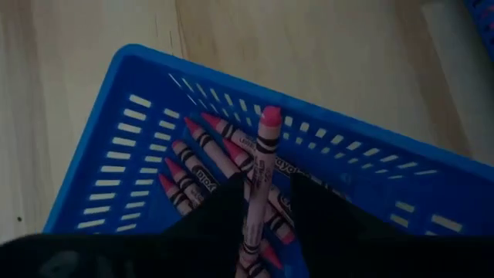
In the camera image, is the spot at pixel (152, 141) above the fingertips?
Yes.
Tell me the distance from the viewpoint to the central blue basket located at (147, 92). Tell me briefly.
About 0.118m.
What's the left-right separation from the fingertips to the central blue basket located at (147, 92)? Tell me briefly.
Around 0.058m left.
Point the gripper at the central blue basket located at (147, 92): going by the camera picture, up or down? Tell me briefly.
Nudge it up.
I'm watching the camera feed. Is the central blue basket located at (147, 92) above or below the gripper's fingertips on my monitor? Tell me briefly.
The central blue basket located at (147, 92) appears above the gripper's fingertips in the frame.
